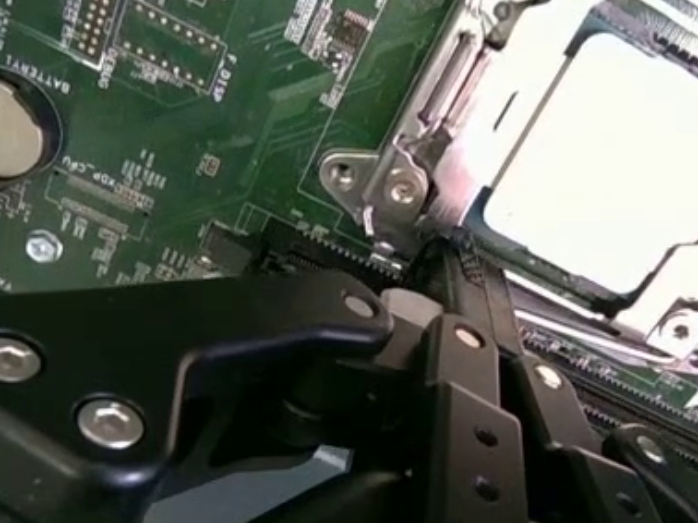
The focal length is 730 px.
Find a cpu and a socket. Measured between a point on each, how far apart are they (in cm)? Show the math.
Cpu: pixel (619, 167), depth: about 14.4 cm
Socket: pixel (427, 98), depth: about 14.1 cm
Gap in the image plane: about 4.0 cm
Depth gap = 14.4 - 14.1 = 0.3 cm
Total distance = sqrt(gap in the image plane^2 + depth gap^2) = sqrt(4.0^2 + 0.3^2) = 4.0 cm
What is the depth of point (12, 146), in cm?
14.6
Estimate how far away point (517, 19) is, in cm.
13.4
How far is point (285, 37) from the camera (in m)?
0.141
